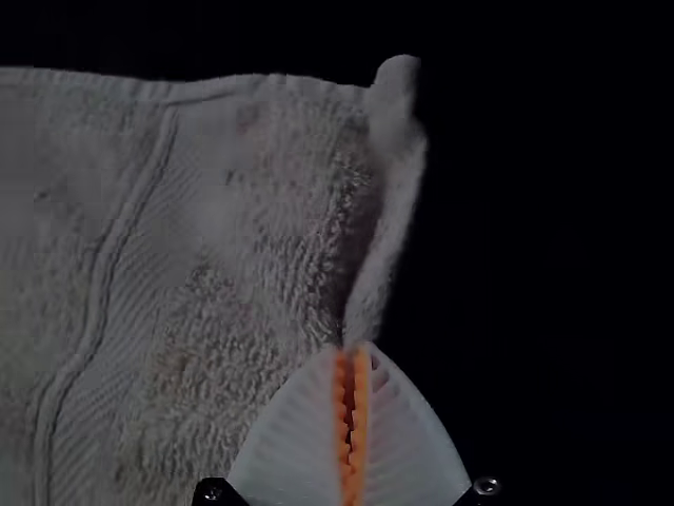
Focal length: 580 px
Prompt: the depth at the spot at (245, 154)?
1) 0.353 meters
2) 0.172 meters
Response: 2

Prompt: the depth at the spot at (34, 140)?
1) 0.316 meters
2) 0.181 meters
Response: 2

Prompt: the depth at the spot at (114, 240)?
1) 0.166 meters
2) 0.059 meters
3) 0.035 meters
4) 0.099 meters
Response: 1

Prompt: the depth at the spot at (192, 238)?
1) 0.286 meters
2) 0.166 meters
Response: 2

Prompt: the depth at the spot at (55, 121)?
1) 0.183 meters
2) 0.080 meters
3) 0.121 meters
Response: 1

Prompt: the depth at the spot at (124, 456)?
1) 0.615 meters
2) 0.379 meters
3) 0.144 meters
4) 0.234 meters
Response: 3

